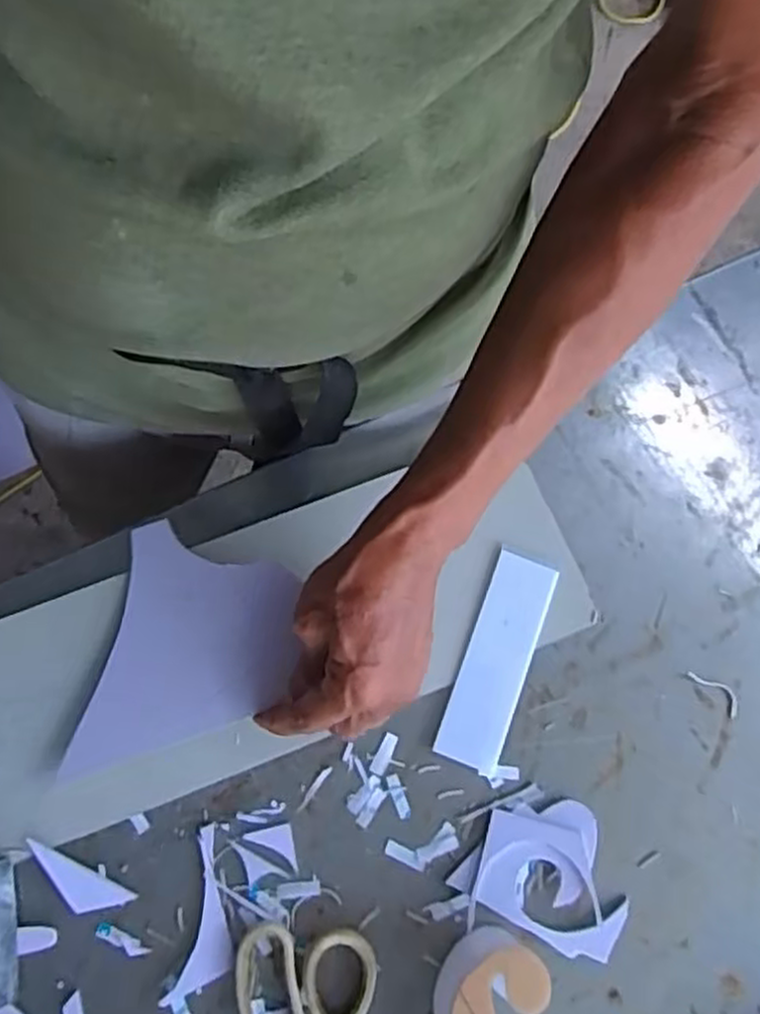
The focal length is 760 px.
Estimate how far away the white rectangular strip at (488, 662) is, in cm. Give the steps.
Opposite edges: (531, 559), (462, 764)
Actual size ≈ 13.5 cm
Apparent size = sqrt((531 - 462)^2 + (764 - 559)^2) = 216 px
Depth = focal length * actual size / apparent size = 760 * 13.5 / 216 = 47.5 cm
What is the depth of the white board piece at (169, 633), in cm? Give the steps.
Opposite edges: (166, 519), (90, 771)
Actual size ≈ 16.0 cm
Apparent size = sqrt((166 - 90)^2 + (771 - 519)^2) = 263 px
Depth = focal length * actual size / apparent size = 760 * 16.0 / 263 = 46.2 cm
